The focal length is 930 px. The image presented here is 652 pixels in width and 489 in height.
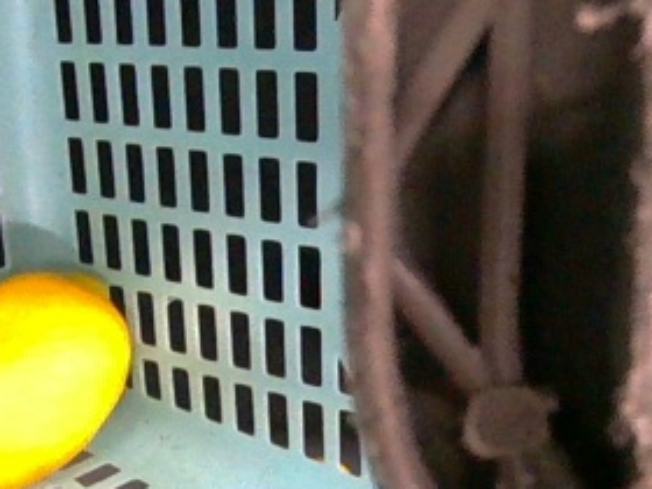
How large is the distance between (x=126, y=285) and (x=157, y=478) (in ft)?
0.221

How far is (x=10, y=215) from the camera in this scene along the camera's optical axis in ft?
1.084

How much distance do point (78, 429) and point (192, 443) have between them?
0.127 ft

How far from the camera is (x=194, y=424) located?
1.045 ft

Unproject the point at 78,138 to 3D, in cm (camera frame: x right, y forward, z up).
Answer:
(-8.4, 32.3, 3.6)

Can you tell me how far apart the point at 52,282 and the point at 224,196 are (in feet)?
0.242

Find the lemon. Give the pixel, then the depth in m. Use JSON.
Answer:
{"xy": [12, 383], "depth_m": 0.296}

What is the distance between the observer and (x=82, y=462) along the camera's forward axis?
322mm

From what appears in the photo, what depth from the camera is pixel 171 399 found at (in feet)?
1.063

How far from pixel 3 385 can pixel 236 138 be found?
0.354ft

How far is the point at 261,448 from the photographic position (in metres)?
0.304

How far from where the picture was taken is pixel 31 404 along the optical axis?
0.300 m

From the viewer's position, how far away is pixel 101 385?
0.318 metres

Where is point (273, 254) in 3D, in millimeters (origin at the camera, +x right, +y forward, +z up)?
(-15, 279, -3)

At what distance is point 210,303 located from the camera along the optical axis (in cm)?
29.9
